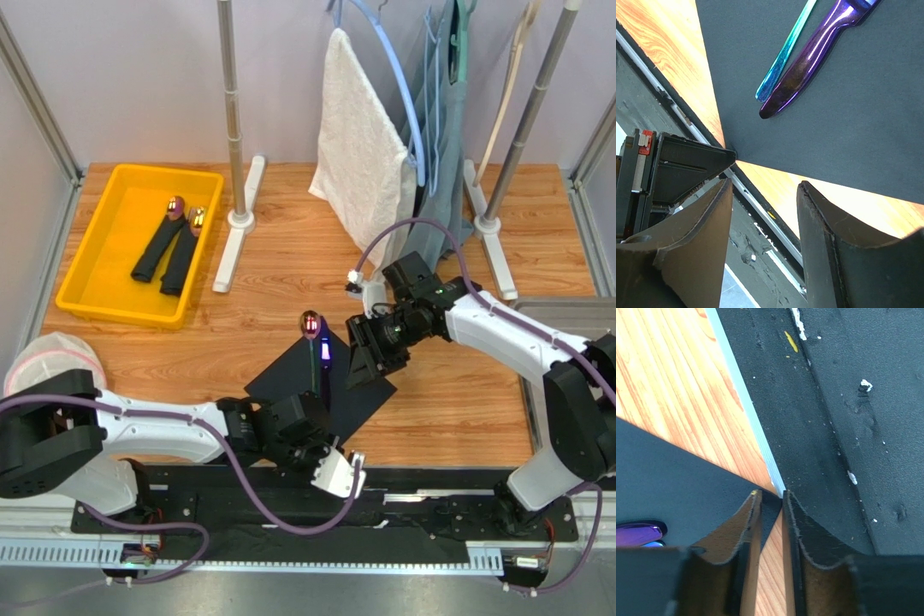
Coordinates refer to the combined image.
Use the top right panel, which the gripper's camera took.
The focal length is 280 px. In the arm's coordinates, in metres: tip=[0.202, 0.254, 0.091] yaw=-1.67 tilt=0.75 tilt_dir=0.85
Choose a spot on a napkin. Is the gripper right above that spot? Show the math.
Napkin: pixel (879, 115)
Spot straight below the gripper: (828, 136)
Offset right in the picture ≈ 0.035 m
Offset up in the picture ≈ 0.025 m
Picture right, in the arm's axes = (cos(yaw), sin(yaw)) = (cos(-1.67), sin(-1.67)) = (-0.099, -0.995)
Picture up, in the arm's axes = (-sin(yaw), cos(yaw)) = (0.995, -0.099)
Move = offset right * picture right + offset up * picture up = 0.035 * (-0.099, -0.995) + 0.025 * (0.995, -0.099) = (0.021, -0.037) m
Goal = tip + move = (0.202, 0.254) + (0.021, -0.037) = (0.223, 0.217) m
Distance to move = sqrt(0.021^2 + (-0.037)^2) = 0.043 m
Lined up (within 0.02 m)? 0.043 >= 0.02, so no
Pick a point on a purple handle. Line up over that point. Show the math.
Purple handle: pixel (808, 60)
Spot straight below the gripper: (828, 136)
Offset right in the picture ≈ -0.016 m
Offset up in the picture ≈ 0.054 m
Picture right, in the arm's axes = (cos(yaw), sin(yaw)) = (cos(-1.67), sin(-1.67)) = (-0.099, -0.995)
Picture up, in the arm's axes = (-sin(yaw), cos(yaw)) = (0.995, -0.099)
Move = offset right * picture right + offset up * picture up = -0.016 * (-0.099, -0.995) + 0.054 * (0.995, -0.099) = (0.055, 0.011) m
Goal = tip + move = (0.202, 0.254) + (0.055, 0.011) = (0.257, 0.265) m
Distance to move = sqrt(0.055^2 + 0.011^2) = 0.056 m
Lined up to begin with (within 0.02 m)? 0.056 >= 0.02, so no
